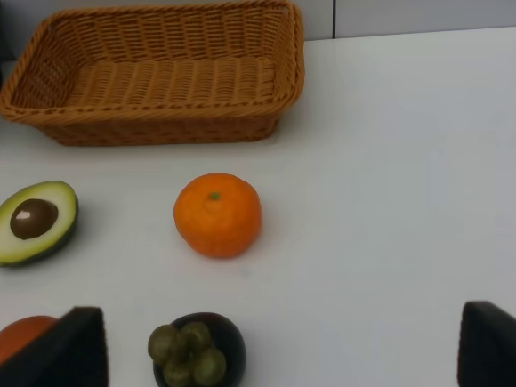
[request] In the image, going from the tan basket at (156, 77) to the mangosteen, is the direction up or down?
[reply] down
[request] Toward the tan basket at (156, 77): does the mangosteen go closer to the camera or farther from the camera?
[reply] farther
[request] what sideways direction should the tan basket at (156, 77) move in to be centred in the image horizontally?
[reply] right
